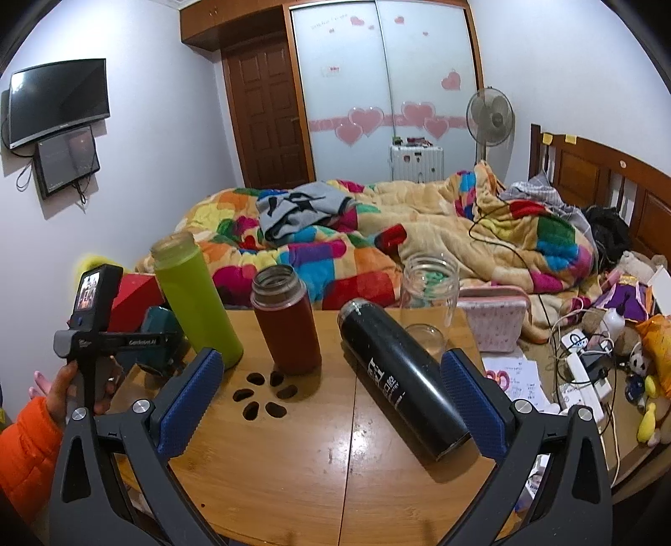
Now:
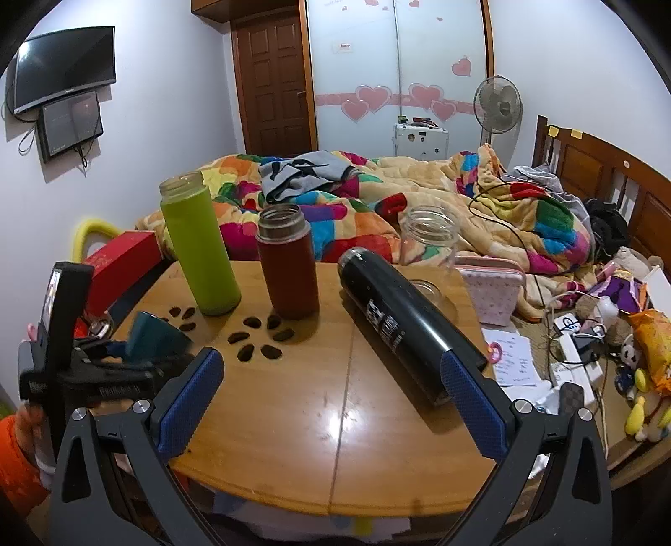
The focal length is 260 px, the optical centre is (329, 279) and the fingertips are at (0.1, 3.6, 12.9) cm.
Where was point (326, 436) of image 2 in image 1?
[332, 491]
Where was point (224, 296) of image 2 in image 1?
[226, 353]
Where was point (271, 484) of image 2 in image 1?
[282, 535]
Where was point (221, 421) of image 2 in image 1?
[232, 479]
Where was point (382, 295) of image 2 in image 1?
[383, 354]
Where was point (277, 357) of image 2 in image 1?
[282, 415]
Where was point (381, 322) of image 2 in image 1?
[382, 380]
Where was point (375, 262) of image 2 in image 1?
[374, 315]
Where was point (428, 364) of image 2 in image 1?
[429, 424]
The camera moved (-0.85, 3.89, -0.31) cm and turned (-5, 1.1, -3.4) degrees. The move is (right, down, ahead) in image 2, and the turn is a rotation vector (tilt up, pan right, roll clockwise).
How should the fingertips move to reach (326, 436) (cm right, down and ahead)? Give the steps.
In image 1: (332, 491)
Lens distortion: too large to triangulate
Depth by eye ~ 19.6 cm
Right of the camera ~ -0.3 cm
Down from the camera ~ 13.7 cm
Offset = (right, down, depth) - fingertips = (-0.3, 13.7, 19.6) - (0.1, 3.6, 12.9) = (-0.4, 10.1, 6.7) cm
If I closed now, would that point be between the fingertips? no
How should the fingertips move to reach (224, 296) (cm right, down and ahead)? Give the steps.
In image 1: (226, 353)
Lens distortion: too large to triangulate
Depth by eye ~ 31.7 cm
Right of the camera ~ -13.6 cm
Down from the camera ~ 2.3 cm
Offset = (right, down, depth) - fingertips = (-13.6, 2.3, 31.7) - (0.1, 3.6, 12.9) = (-13.7, -1.3, 18.8) cm
If I closed now, would that point be between the fingertips? no
